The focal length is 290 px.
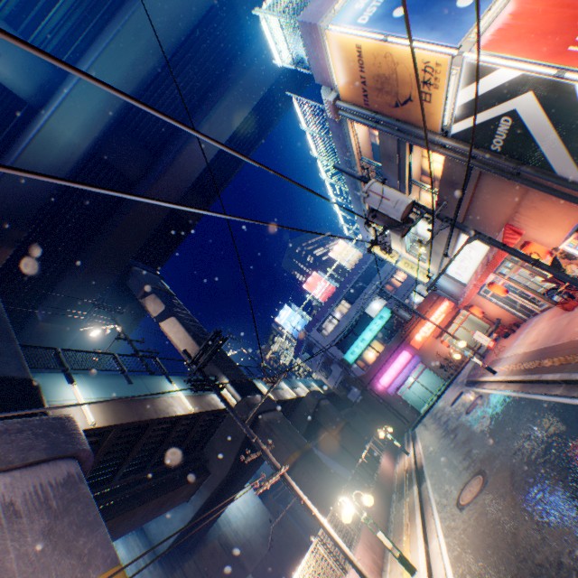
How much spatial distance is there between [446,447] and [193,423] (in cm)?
1287

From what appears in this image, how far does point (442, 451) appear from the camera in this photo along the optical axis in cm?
1427

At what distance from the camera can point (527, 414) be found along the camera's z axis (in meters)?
9.03

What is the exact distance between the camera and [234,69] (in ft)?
71.8

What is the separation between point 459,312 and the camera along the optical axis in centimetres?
3158

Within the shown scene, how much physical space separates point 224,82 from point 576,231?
2348cm

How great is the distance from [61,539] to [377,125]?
1518 cm

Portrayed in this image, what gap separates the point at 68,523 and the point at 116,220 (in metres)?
20.4

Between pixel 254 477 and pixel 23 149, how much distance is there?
101 ft

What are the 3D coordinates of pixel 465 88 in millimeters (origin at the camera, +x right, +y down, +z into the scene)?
(4806, -5446, 7867)

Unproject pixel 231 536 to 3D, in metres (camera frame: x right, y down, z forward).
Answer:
(-4.12, 17.80, 20.75)

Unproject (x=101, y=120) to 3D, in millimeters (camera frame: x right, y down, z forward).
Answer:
(-11165, -10035, 17219)

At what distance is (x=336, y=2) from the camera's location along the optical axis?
9.66 meters

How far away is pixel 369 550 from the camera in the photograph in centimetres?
1003

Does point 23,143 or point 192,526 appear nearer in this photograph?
point 23,143

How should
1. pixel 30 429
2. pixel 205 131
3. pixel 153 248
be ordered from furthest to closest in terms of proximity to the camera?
pixel 153 248
pixel 205 131
pixel 30 429

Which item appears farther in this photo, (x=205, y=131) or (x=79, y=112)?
(x=205, y=131)

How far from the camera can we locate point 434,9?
802 centimetres

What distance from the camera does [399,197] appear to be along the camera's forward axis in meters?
9.38

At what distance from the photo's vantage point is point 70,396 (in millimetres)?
9938

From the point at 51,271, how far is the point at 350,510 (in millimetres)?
24634

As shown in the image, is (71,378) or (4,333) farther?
(71,378)

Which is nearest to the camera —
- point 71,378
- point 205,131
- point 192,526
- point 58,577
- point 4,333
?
point 58,577
